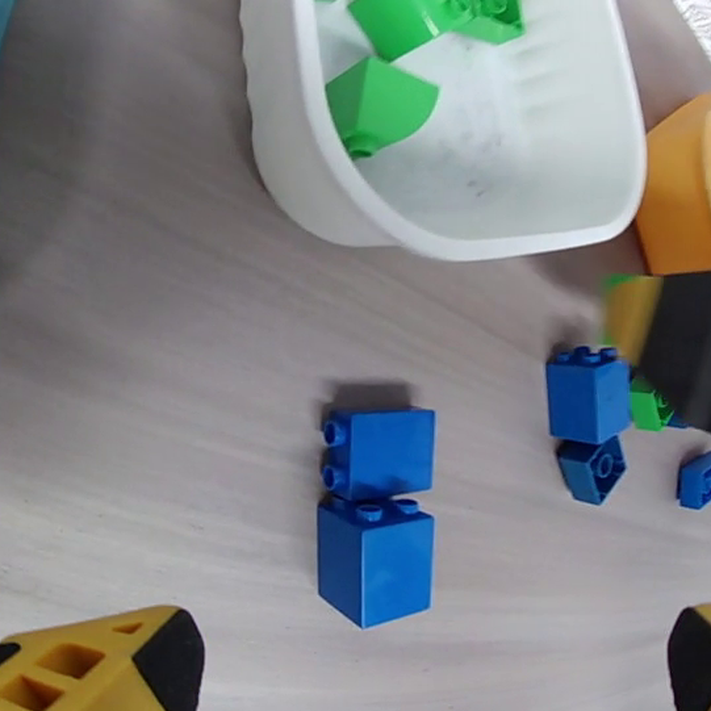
### Which way in the image should the gripper move, vertically, to back off from the white tray at (526,162)? Reply with up or down.
Down

### If the robot picked up the white tray at (526,162) and carried it over to the blue brick at (373,544), would it move up or down in the image?
Down

### Say left or right: where is the blue brick at (373,544) relative to the gripper in the picture?
Left

### In image coordinates, is the blue brick at (373,544) located right or left of the white tray at (526,162)?
Left

### Determine whether a 100mm forward translation of the gripper moves the fingertips beyond the point level with the white tray at (526,162).
No

